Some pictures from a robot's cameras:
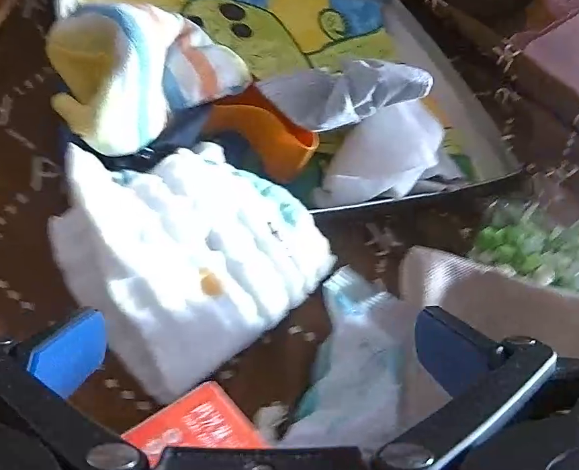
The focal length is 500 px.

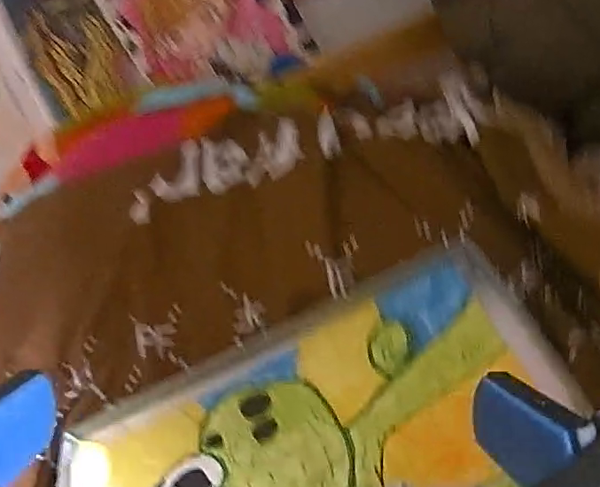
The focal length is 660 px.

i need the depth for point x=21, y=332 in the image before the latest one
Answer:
21.0 centimeters
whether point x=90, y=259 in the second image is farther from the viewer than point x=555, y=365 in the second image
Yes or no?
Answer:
Yes
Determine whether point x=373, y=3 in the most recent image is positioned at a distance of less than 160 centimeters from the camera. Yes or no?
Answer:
Yes
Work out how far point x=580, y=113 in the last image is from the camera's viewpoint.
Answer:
55.0 centimeters
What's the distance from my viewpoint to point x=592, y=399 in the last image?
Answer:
34.9 centimeters
